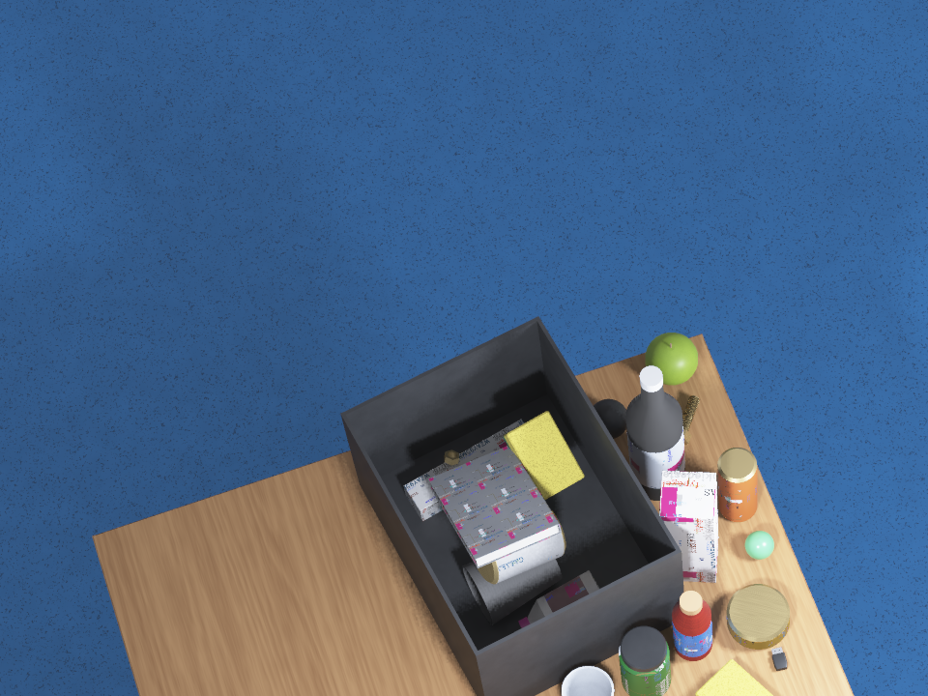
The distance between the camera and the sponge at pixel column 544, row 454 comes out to 4.2 meters.
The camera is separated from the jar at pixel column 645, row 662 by 4.1 meters.
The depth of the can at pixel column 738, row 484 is 4.2 meters.
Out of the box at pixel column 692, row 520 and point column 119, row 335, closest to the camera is the box at pixel column 692, row 520.
